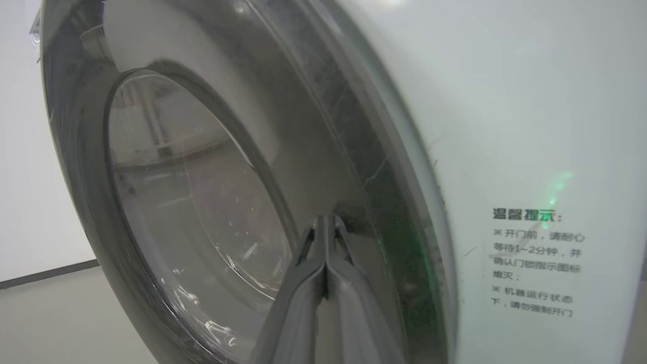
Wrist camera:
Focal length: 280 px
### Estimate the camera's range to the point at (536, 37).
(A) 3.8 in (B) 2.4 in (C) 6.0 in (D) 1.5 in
A

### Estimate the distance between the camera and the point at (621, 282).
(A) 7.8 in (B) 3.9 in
B

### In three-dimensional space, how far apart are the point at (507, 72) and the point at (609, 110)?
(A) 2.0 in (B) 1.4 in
B

